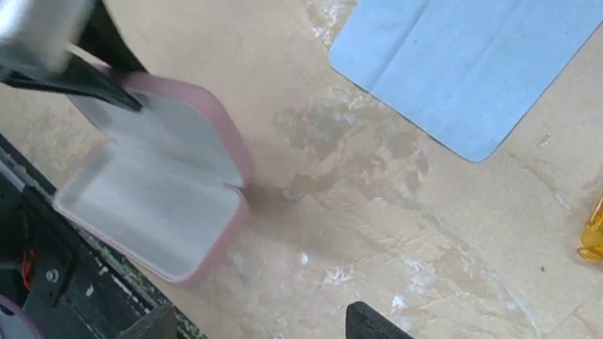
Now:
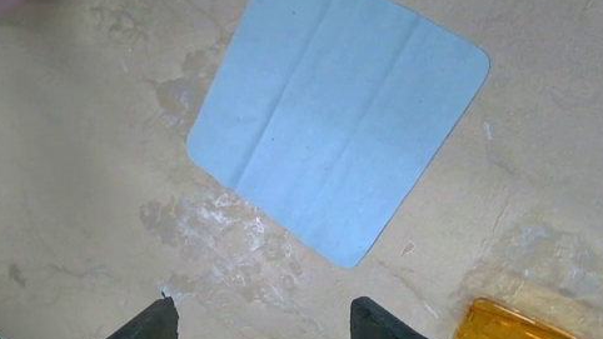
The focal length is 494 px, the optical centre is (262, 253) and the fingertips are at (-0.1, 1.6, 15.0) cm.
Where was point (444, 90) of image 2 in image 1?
out of view
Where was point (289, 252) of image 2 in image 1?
[418, 149]
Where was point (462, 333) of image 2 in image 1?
[594, 222]
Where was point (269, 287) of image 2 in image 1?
[392, 184]
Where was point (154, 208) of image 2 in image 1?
[288, 114]
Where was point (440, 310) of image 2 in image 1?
[573, 201]
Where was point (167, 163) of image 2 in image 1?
[307, 71]
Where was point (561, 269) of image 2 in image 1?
out of view
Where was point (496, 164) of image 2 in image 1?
out of view
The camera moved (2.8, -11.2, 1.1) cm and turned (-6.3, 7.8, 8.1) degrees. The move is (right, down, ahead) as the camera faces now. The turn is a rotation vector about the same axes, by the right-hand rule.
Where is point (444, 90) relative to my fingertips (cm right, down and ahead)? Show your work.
In image 1: out of view, so can't triangulate
Depth by eye: about 25.2 cm
Right of the camera = (x - centre x) * depth / focal length = (444 - 262) * 25.2 / 494 = 9.3 cm
Down from the camera = (y - centre y) * depth / focal length = (90 - 253) * 25.2 / 494 = -8.3 cm
Offset = (right, down, depth) - fingertips = (9.3, -8.3, 25.2) - (-0.1, 1.6, 15.0) = (9.4, -9.9, 10.2) cm
Would the fingertips close on that exact spot? no
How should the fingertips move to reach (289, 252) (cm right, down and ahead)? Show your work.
In image 1: (418, 149)
Lens distortion: small
With the camera's turn undone = (418, 149) rotated by (6.3, -7.8, -8.1) degrees = (331, 78)
Parallax in y = 78 - 252 = -174 px
Pixels from centre = 78 - 253 = -175 px
Depth = (focal length * move down - pixels from centre * move ahead) / parallax = (494 * (-11.2) - (-175) * 1.1) / (-174) = (-5532.8 - (-192.5)) / (-174) = -5340.3 / (-174) = 30.7 cm
Right of the camera = (x - centre x) * depth / focal length = (289 - 262) * 30.7 / 494 = 1.7 cm
Down from the camera = (y - centre y) * depth / focal length = (252 - 253) * 30.7 / 494 = -0.1 cm
Offset = (right, down, depth) - fingertips = (1.7, -0.1, 30.7) - (-0.1, 1.6, 15.0) = (1.8, -1.7, 15.7) cm
Would the fingertips close on that exact spot? no
